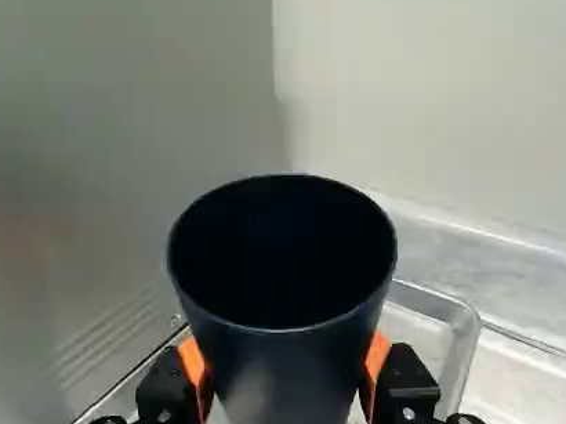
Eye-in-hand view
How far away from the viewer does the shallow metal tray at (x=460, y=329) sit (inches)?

12.2 inches

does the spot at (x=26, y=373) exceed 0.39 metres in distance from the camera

no

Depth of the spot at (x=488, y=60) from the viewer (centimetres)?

29.4 centimetres

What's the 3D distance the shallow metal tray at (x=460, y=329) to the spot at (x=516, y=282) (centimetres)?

7.1 centimetres

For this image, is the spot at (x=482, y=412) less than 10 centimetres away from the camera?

no

